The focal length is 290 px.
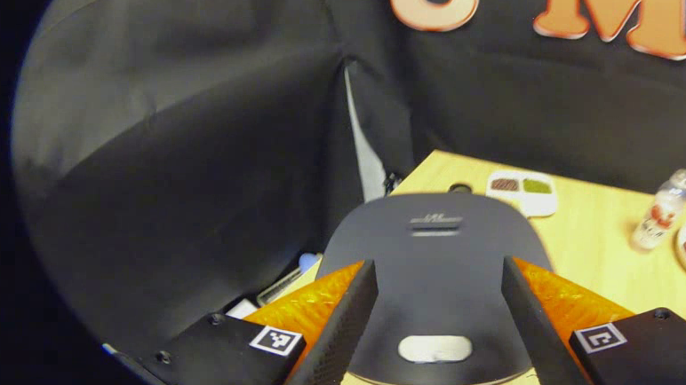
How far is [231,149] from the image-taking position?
73.4 centimetres

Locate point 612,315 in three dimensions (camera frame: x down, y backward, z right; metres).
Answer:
(0.061, -0.062, 0.092)

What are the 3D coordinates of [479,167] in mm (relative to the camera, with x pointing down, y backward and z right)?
(-68, -658, 344)

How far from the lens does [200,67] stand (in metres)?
0.574

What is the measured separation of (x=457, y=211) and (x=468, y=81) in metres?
0.508

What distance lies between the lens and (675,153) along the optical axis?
0.288m

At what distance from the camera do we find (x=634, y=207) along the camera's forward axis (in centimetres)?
36.5

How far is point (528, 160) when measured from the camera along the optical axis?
61.6cm

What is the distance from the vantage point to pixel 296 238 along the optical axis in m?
1.150

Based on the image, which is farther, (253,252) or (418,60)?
(253,252)

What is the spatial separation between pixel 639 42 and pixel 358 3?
2.688 feet

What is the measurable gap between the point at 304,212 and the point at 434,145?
0.580 meters

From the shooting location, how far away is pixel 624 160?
0.401 meters

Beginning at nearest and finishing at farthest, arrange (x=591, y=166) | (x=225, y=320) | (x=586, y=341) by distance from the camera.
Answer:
(x=586, y=341), (x=225, y=320), (x=591, y=166)

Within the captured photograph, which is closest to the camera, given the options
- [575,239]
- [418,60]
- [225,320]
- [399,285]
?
[225,320]

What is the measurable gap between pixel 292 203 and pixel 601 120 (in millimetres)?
990

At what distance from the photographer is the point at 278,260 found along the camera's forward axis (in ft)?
3.680

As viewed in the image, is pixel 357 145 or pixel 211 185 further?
pixel 357 145

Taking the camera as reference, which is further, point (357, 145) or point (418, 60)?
point (357, 145)

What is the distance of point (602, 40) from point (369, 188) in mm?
1182

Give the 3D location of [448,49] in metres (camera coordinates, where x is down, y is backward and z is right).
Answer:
(-0.415, -0.600, 0.250)

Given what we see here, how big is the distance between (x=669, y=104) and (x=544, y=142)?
1.111ft

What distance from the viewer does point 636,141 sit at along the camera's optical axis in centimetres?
35.1
